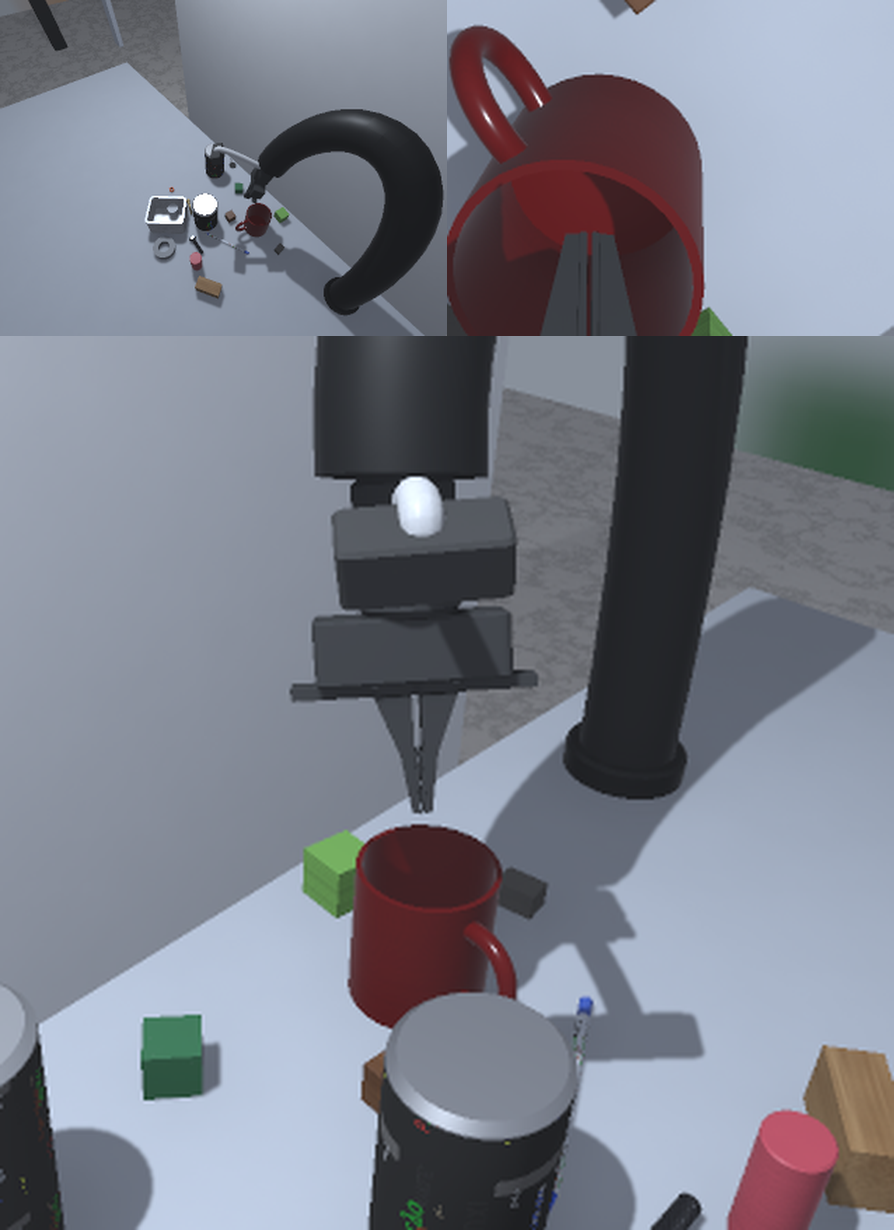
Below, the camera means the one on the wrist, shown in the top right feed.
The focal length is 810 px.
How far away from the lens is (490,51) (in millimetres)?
251

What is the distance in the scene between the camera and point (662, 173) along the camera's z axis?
23.5 centimetres

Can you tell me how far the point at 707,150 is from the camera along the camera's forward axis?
0.992ft

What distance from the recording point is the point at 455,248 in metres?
0.231

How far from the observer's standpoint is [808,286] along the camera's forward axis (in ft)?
1.059

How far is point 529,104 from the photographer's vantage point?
0.272 meters
